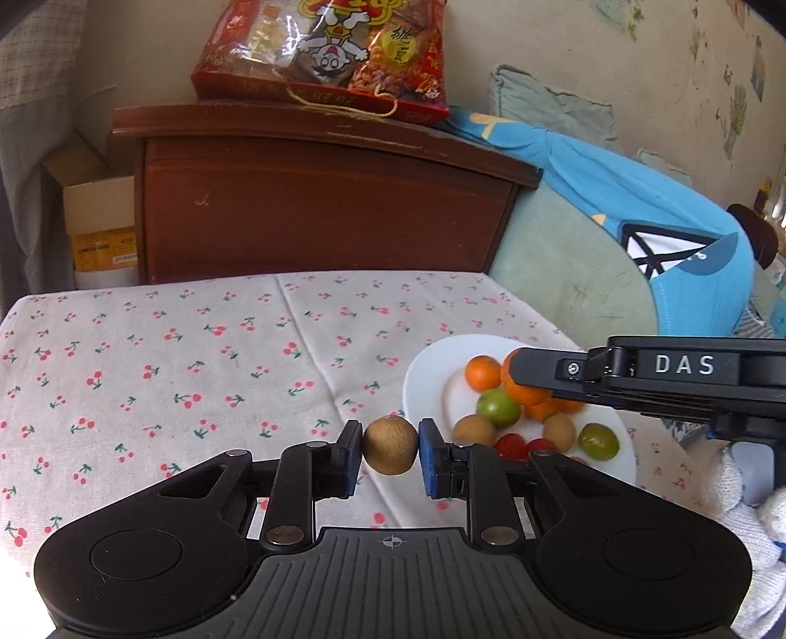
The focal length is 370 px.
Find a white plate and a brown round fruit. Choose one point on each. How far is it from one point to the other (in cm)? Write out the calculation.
White plate: at (428, 374), depth ≈ 27.7 cm
Brown round fruit: at (391, 445), depth ≈ 12.9 cm
Difference across the image ≈ 2.9 cm
Depth difference = 27.7 − 12.9 = 14.8 cm
Distance = √(difference across the image² + depth difference²) = √(2.9² + 14.8²) = 15.1 cm
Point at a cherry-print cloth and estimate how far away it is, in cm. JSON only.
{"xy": [148, 369], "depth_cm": 21.8}
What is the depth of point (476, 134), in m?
0.514
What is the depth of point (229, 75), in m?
0.375
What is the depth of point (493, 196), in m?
0.432
